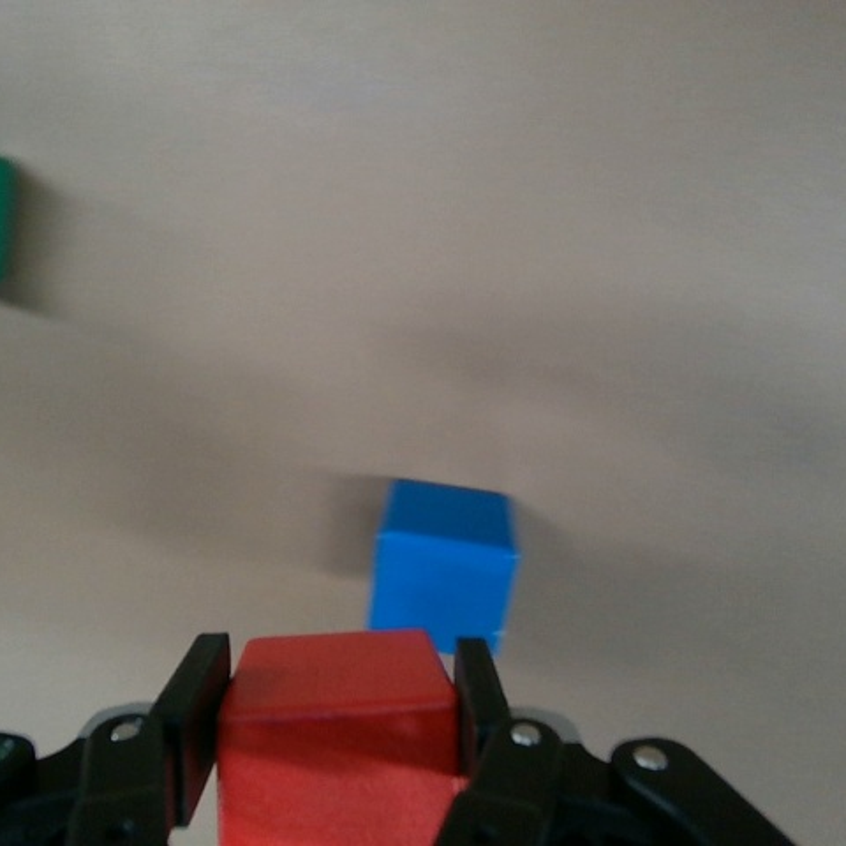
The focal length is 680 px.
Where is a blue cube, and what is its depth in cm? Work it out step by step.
Location: (443, 559)
Opposite edges: (374, 559), (515, 579)
Size in the image = √((515 − 374)² + (579 − 559)²) = 142 px
Real size ≈ 5.0 cm
Distance = focal length × real size / size in the image = 680 × 5.0 / 142 = 23.9 cm
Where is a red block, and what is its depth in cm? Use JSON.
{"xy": [339, 732], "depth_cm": 13.2}
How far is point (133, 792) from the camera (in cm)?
9.6
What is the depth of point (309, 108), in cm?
23.9
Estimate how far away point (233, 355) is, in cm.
27.1
